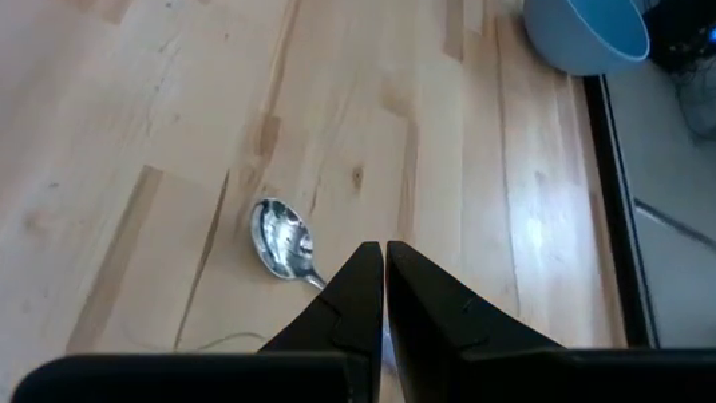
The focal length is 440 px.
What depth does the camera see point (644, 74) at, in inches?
111.6
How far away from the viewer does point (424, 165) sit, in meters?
0.339
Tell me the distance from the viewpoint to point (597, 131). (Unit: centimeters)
48.0
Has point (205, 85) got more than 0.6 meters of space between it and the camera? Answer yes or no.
no
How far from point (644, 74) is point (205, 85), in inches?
130.4
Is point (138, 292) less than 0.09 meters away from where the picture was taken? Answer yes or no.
no
